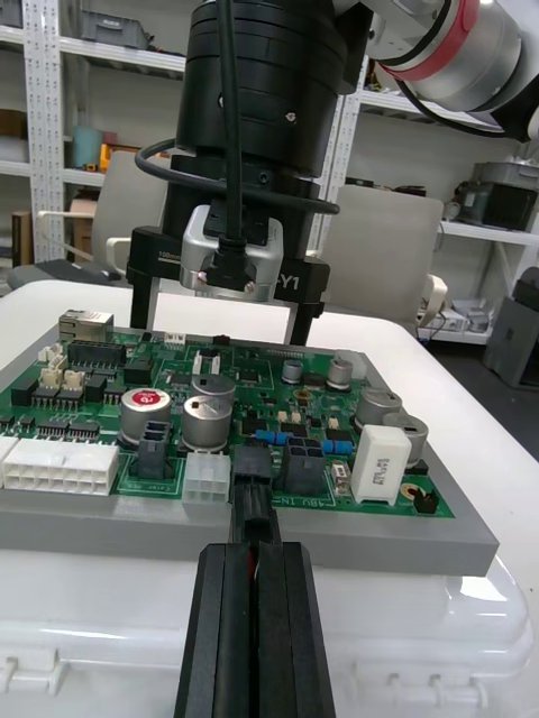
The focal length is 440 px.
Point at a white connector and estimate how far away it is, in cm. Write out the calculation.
Pixel: (28, 465)
Edges: (58, 492), (61, 441)
Size in pixels = √((61 - 58)² + (492 - 441)²) = 51 px
Actual size ≈ 1.6 cm
Distance from the camera = focal length × actual size / size in pixels = 440 × 1.6 / 51 = 13.8 cm
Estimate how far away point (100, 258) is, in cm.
192.0
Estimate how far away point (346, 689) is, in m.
0.15
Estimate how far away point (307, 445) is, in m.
0.15
